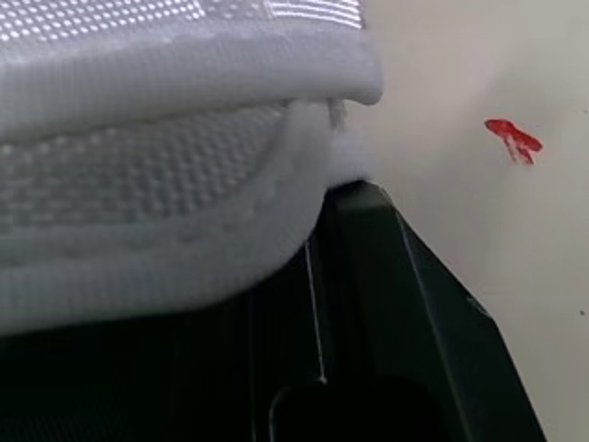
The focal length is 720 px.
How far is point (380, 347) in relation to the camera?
0.198 feet

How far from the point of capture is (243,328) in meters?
0.07

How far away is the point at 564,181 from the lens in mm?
135

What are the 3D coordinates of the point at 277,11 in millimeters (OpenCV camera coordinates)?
(-2, -19, 64)

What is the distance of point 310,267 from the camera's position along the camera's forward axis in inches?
2.77

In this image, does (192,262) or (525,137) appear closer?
(192,262)

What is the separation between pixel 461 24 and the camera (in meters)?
0.16

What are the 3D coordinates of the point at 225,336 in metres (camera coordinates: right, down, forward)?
(-0.007, 0.011, 0.069)

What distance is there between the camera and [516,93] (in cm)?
14.8

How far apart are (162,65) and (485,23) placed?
4.78 inches

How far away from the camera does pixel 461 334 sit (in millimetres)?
64

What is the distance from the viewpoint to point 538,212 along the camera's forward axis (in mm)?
129

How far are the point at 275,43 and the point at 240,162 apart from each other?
1.2 cm

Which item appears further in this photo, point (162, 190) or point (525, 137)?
point (525, 137)

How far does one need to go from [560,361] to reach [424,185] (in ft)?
0.12

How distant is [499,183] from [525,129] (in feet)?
0.06

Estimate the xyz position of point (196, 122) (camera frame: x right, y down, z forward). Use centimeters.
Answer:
(-0.8, -0.8, 5.9)

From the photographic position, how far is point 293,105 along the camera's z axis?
0.07 m

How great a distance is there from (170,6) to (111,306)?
0.083ft

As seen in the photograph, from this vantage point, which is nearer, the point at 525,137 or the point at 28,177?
the point at 28,177
